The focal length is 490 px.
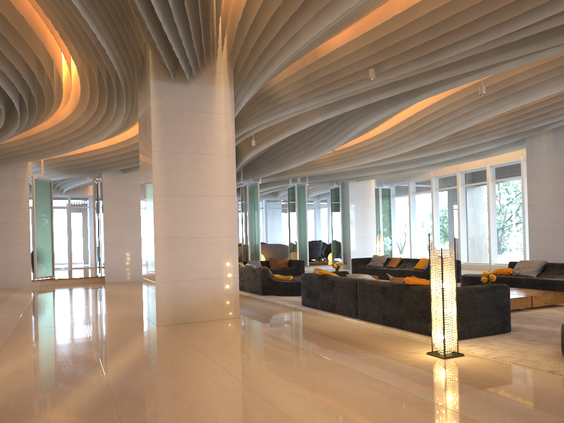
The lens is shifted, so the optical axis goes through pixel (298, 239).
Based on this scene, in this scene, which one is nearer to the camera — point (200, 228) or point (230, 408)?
point (230, 408)

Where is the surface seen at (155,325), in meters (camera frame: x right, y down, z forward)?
(-2.08, 1.24, 7.06)

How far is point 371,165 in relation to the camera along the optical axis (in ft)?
51.5

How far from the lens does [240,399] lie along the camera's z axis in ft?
11.8

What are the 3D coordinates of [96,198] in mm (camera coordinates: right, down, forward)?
(-6794, -1400, 16406)

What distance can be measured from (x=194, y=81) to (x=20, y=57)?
8.08ft

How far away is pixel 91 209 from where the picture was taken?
2256 centimetres

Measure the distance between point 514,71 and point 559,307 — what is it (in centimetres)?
393

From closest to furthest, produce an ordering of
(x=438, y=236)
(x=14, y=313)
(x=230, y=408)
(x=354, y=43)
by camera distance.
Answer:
(x=230, y=408) < (x=354, y=43) < (x=14, y=313) < (x=438, y=236)

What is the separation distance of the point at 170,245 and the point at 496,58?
5228 millimetres

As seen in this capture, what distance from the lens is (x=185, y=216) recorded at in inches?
282

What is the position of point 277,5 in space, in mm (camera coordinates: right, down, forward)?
(-233, -2591, 5398)

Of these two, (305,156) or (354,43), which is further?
(305,156)

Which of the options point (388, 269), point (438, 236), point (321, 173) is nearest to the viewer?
point (388, 269)

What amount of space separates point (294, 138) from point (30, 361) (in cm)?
949

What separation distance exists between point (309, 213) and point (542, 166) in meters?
16.6

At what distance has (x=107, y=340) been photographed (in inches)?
237

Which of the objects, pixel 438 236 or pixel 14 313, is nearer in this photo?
pixel 14 313

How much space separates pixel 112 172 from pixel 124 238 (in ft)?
7.10

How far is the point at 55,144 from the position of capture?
11.9 m

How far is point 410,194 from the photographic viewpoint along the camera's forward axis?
2000 cm

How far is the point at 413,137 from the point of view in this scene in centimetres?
1215

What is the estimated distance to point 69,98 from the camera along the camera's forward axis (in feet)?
30.8
